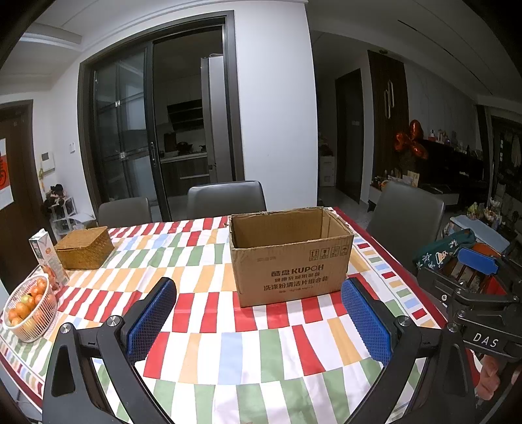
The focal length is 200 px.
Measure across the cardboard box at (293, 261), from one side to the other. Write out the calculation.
True size ≈ 20.4 cm
Edges: (288, 210), (298, 299)
Size in the image = sqrt((298 - 288)^2 + (299 - 210)^2) = 90 px
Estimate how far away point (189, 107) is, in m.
2.983
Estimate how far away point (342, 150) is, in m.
3.211
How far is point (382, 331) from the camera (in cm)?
6.5
